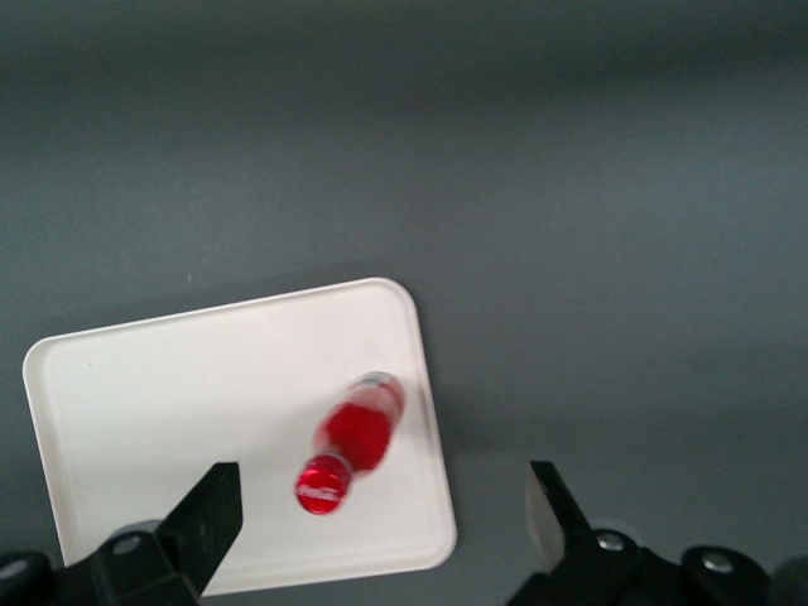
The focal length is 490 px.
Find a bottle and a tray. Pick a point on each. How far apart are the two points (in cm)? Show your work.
Bottle: at (351, 438), depth ≈ 27.3 cm
Tray: at (144, 403), depth ≈ 40.6 cm
Offset across the image ≈ 19.0 cm
Depth offset = 40.6 - 27.3 = 13.3 cm
Distance = √(offset across the image² + depth offset²) = √(19.0² + 13.3²) = 23.2 cm
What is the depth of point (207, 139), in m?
0.387
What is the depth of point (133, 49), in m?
0.386
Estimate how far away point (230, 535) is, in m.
0.132
